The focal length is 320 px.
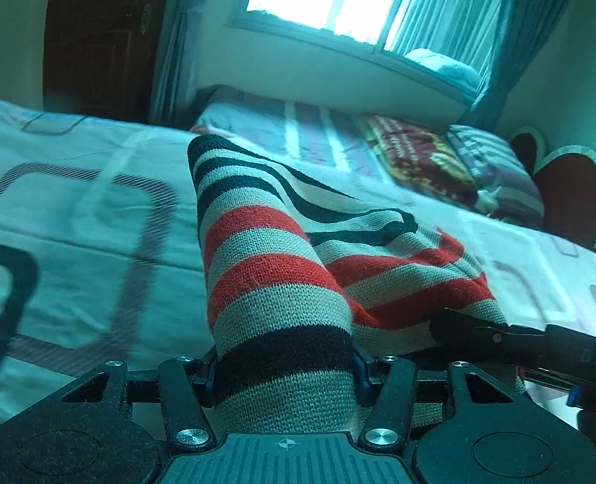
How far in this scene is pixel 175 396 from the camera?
0.075 m

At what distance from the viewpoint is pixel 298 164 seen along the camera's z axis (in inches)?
19.40

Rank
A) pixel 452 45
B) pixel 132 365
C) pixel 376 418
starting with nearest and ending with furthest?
pixel 376 418 → pixel 132 365 → pixel 452 45

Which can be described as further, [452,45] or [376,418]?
[452,45]

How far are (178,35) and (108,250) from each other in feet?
5.288

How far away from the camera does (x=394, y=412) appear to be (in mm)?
68

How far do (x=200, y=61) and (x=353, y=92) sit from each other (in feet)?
3.003

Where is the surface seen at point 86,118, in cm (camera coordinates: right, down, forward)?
(-34.8, -21.4, 42.6)

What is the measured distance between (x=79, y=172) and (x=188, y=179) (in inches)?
5.71

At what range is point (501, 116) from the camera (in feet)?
5.828

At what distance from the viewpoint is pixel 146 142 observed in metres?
0.413

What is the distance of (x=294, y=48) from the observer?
5.233ft

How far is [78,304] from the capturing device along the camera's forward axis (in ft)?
0.699

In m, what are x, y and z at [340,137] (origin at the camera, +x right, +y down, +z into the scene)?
(0.211, -0.515, 1.523)

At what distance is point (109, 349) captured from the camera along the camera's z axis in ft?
0.651

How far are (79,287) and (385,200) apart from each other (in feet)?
1.403

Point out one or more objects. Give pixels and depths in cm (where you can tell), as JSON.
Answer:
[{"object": "folded dark red blanket", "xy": [421, 158], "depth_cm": 131.2}, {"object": "knit garment", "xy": [269, 270]}, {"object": "striped pillow", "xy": [494, 162], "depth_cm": 140.5}, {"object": "bed sheet", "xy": [71, 236], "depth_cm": 25.7}]

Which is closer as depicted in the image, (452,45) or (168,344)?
(168,344)
